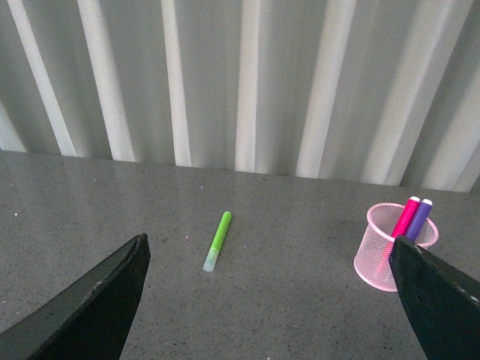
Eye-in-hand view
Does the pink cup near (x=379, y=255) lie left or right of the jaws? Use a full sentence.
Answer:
To line up with the pink cup near (x=379, y=255), the gripper must shift right.
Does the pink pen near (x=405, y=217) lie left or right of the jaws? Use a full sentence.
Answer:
To line up with the pink pen near (x=405, y=217), the gripper must shift right.
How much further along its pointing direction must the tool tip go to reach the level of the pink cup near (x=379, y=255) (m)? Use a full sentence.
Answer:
Along the tool axis, the pink cup near (x=379, y=255) sits beyond the tool tip by 0.225 m.
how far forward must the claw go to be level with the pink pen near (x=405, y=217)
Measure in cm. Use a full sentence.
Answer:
In the pointing direction, the distance still to close between the jaws and the pink pen near (x=405, y=217) is 25.1 cm.
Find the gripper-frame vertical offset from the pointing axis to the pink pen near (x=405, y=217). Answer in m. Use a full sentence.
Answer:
The up/down move of the end effector in its own frame that lines it up with the pink pen near (x=405, y=217) is 0.172 m down.
